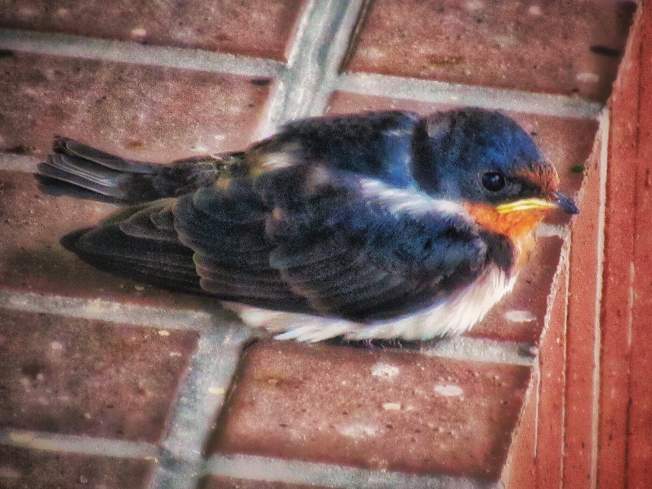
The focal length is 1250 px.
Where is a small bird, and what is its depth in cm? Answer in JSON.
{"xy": [328, 222], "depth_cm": 28.6}
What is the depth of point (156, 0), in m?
0.345
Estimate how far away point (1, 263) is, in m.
0.298
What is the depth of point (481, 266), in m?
0.295
